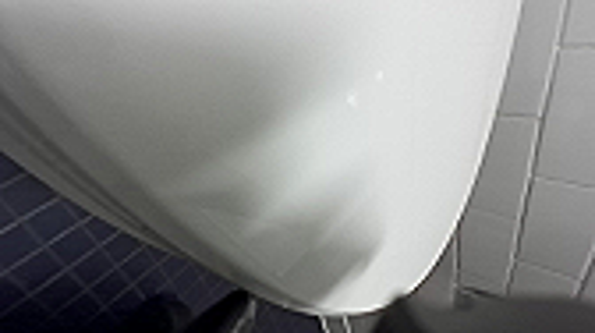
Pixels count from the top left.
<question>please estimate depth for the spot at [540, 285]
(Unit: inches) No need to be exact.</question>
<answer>About 19 in.</answer>
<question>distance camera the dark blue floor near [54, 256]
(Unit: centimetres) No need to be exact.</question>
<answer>About 47 cm.</answer>
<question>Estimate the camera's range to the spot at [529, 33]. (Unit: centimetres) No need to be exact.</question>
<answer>Around 32 cm.</answer>
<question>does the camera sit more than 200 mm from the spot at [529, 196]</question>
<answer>Yes</answer>
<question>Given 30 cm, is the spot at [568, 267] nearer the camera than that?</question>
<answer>No</answer>
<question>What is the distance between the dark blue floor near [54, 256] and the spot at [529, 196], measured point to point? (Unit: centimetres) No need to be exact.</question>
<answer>Approximately 67 cm.</answer>
